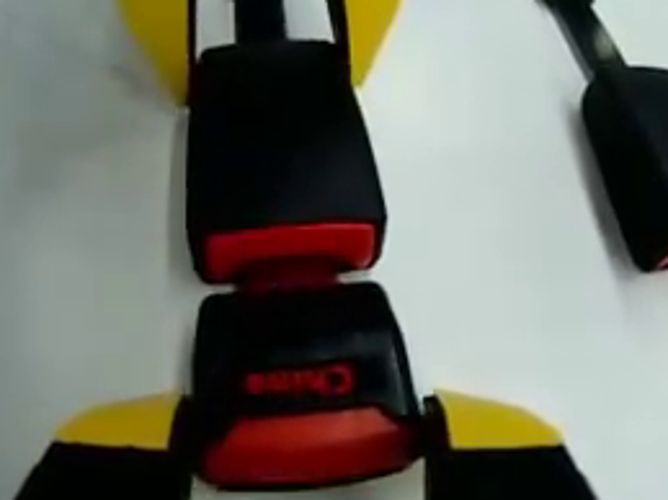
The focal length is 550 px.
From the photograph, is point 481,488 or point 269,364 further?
point 269,364

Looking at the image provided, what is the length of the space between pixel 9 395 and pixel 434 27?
19.6 cm

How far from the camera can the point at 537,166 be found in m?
0.174

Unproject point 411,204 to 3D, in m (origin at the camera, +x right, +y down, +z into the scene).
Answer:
(0.023, -0.013, 0.164)

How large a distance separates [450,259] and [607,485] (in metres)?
0.083

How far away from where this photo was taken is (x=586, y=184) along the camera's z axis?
172 millimetres

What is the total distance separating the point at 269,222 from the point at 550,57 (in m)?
0.142

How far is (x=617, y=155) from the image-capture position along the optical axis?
0.526ft

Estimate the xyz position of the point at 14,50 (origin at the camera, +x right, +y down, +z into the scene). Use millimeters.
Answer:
(-128, -76, 180)

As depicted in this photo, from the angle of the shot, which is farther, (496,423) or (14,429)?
(14,429)

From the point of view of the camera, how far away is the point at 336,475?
0.111 m

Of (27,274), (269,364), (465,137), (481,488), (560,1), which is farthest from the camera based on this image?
(560,1)

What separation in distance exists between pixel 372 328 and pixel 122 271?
7.4cm

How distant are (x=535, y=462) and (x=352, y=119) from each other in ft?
0.318

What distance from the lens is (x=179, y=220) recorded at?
15.6 cm

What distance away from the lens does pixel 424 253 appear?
0.157 m

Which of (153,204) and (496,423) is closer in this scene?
(496,423)

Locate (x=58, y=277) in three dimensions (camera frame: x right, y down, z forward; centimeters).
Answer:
(-7.9, 1.0, 14.5)

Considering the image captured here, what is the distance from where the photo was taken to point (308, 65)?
0.151 m

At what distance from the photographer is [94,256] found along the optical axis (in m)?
0.149

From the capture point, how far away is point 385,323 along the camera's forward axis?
0.397 ft

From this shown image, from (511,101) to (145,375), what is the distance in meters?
0.151

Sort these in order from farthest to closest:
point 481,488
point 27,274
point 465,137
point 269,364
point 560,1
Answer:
point 560,1, point 465,137, point 27,274, point 269,364, point 481,488
